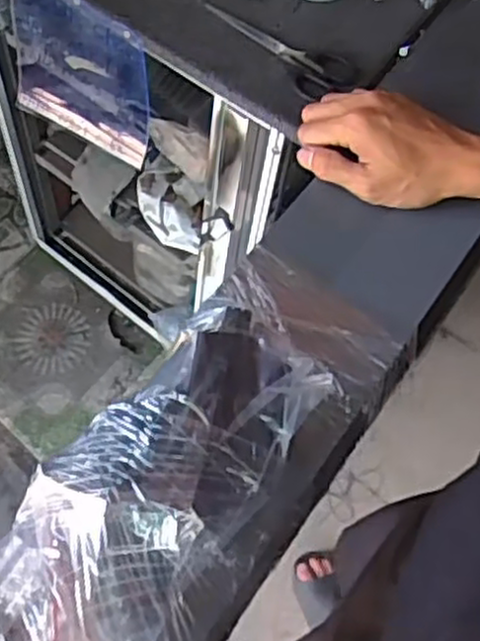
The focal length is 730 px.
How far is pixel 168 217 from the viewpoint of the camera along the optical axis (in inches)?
45.13

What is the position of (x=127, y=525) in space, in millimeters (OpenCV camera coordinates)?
(-60, 103, 404)

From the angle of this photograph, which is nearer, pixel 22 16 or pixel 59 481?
pixel 59 481

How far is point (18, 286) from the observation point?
1.667m

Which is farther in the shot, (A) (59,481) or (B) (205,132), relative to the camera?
(B) (205,132)

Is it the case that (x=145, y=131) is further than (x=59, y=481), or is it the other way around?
(x=145, y=131)

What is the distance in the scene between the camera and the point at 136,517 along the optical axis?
15.93 inches

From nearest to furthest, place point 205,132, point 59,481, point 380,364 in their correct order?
1. point 59,481
2. point 380,364
3. point 205,132

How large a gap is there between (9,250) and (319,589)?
96.2cm

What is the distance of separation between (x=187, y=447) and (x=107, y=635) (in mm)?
96

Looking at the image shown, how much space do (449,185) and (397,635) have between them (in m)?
0.279

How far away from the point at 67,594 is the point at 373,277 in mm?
281

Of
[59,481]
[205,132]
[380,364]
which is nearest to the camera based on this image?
[59,481]

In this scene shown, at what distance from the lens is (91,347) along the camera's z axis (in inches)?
64.33

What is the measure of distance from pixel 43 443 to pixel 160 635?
1.195 metres

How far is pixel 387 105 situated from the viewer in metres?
0.528

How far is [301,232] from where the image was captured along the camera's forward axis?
1.754 ft

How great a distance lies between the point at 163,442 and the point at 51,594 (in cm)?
9.2

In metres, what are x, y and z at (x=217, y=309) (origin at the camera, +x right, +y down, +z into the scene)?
(-0.016, -0.010, 0.490)

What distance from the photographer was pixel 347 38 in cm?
70.8

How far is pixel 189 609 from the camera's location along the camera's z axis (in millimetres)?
421

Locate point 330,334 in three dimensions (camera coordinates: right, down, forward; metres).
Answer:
(0.058, 0.006, 0.497)

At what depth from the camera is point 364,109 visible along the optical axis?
524mm
